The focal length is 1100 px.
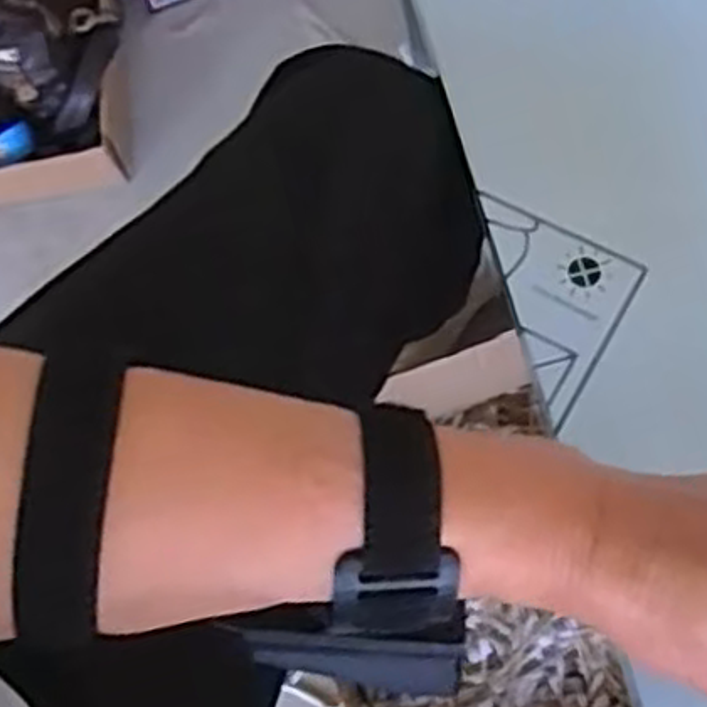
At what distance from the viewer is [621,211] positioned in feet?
1.606

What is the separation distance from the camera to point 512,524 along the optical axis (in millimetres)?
307

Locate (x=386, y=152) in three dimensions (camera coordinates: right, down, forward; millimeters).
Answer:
(16, -90, 499)

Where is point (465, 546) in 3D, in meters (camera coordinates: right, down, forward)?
(0.032, 0.054, 0.306)

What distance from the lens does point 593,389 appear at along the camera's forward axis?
0.452 m

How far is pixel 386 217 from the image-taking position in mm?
500

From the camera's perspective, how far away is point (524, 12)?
54.2 centimetres

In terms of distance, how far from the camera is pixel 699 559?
0.294m

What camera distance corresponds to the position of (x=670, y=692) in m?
0.408

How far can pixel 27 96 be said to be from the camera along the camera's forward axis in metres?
1.009

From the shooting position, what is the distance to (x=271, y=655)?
1.150 ft

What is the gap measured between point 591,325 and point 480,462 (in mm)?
162

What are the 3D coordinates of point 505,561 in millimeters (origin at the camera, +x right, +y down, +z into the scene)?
(44, 59, 309)

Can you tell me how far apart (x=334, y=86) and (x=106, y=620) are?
0.931 ft

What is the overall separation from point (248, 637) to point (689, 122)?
0.301m
